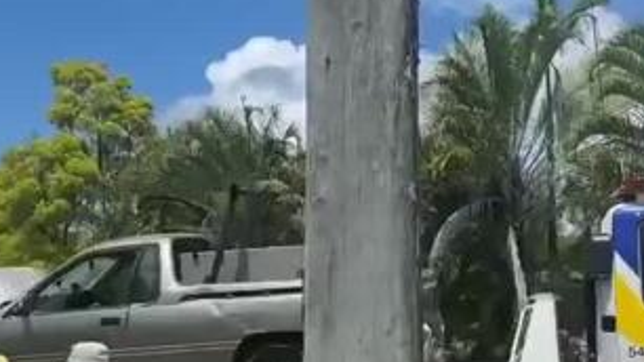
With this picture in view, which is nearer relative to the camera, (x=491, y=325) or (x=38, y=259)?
(x=491, y=325)

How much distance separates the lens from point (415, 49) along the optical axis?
3.39m

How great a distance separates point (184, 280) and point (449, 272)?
937 cm

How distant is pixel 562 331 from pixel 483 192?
881 centimetres

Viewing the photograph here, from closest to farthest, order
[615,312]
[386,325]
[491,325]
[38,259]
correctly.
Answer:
[386,325] → [615,312] → [491,325] → [38,259]

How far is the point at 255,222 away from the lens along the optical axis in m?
13.8

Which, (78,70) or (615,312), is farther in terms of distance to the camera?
(78,70)

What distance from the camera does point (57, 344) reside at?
1122 centimetres

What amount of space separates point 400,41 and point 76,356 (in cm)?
456

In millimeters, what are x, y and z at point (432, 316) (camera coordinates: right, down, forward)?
(876, 1078, 11679)

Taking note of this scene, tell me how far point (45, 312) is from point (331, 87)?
8472 mm

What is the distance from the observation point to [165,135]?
28649 millimetres

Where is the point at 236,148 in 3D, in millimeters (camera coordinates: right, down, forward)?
(-1444, -553, 24855)

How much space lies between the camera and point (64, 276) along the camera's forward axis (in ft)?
37.9

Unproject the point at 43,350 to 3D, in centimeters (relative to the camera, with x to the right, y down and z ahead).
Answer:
(-217, 132, 1130)

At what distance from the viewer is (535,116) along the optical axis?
2064cm

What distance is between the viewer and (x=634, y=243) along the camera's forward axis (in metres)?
10.6

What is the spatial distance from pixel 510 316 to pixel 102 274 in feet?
31.6

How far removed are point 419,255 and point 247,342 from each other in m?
7.65

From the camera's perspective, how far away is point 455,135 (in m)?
20.8

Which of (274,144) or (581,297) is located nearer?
(581,297)

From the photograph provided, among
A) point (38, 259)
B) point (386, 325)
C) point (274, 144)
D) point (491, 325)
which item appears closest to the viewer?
point (386, 325)

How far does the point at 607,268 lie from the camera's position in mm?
10739
